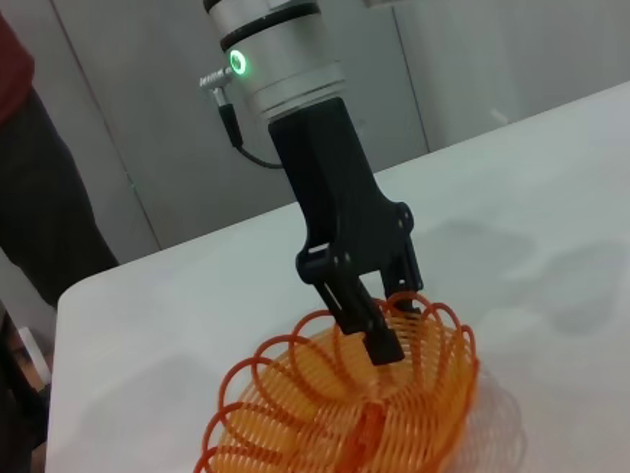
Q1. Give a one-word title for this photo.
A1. Robotics

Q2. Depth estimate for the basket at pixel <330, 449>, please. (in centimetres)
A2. 44.9cm

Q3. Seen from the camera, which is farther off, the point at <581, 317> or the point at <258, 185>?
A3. the point at <258, 185>

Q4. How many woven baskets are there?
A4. Just one

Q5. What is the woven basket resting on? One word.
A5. Table

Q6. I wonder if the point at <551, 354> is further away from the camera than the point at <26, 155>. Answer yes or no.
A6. no

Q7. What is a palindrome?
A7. A palindrome is a word or phrase that reads the same forwards and backwards.

